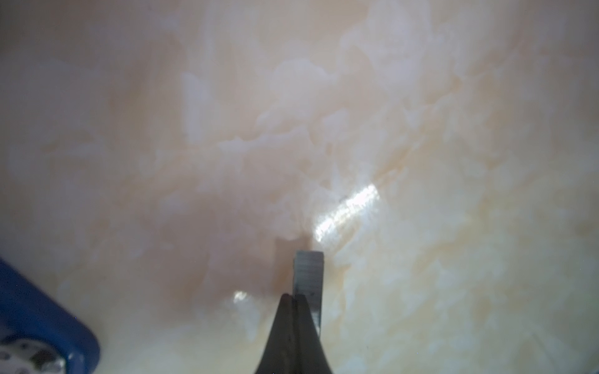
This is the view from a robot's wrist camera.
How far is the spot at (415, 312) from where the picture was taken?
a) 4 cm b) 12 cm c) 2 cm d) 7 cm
b) 12 cm
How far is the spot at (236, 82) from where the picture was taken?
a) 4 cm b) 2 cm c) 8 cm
c) 8 cm
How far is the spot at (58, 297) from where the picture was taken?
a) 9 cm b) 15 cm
a) 9 cm
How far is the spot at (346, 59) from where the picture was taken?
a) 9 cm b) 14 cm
a) 9 cm
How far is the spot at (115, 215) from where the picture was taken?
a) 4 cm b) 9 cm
b) 9 cm
